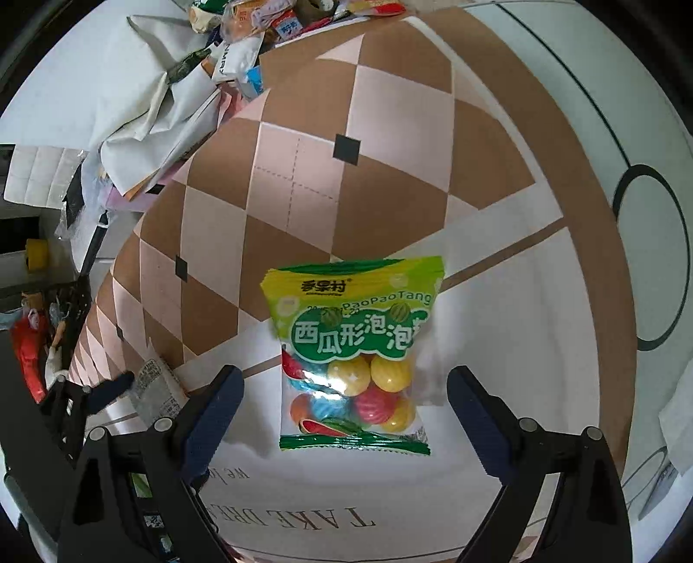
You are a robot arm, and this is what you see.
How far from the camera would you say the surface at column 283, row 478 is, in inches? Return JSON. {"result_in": 5.2}
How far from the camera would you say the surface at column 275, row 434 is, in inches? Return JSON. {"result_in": 4.9}
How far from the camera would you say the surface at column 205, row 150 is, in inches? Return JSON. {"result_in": 4.1}
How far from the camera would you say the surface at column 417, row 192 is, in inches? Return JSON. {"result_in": 3.4}
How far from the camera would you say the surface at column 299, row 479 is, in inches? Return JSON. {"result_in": 5.1}
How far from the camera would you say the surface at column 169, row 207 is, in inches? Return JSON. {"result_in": 4.5}
